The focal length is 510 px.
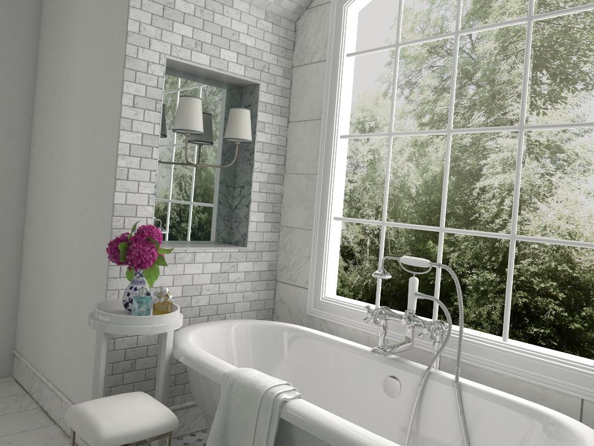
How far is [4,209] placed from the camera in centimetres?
381

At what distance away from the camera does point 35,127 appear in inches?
151

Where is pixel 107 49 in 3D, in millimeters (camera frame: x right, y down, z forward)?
(-1093, -872, 2957)

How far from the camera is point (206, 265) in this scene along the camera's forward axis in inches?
126

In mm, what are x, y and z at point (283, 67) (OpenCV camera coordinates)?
(-90, -924, 3557)

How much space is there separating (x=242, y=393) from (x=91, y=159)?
1749 mm

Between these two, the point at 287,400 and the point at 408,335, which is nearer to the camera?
the point at 287,400

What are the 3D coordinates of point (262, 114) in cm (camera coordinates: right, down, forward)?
(-23, -58, 344)

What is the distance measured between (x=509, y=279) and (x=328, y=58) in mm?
1782

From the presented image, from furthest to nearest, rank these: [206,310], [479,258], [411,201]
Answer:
[411,201]
[479,258]
[206,310]

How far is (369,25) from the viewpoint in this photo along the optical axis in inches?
383

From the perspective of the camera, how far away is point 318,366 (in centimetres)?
284

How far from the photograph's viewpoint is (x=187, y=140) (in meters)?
3.02

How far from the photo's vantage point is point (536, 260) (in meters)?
7.28

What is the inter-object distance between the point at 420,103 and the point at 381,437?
7.79 meters

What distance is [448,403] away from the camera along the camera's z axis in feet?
7.46

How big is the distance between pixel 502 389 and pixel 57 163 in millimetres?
2991

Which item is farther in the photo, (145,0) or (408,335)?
(145,0)

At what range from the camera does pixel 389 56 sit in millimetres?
9359

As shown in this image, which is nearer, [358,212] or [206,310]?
[206,310]

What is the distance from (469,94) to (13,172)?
668 centimetres

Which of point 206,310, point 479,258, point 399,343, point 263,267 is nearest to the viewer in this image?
point 399,343

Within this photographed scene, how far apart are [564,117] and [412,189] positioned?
2.61m
